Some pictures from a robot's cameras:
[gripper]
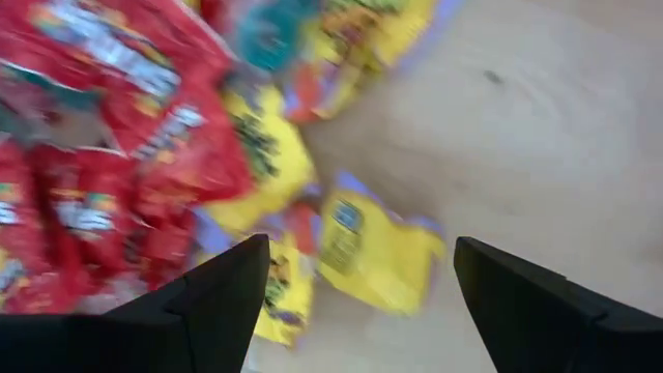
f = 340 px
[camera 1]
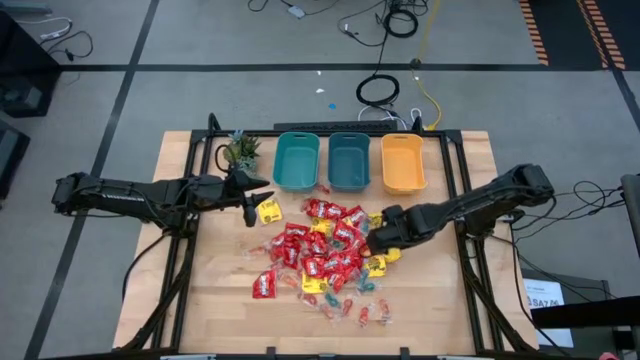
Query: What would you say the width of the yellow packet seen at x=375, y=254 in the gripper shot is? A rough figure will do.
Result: ~6 cm
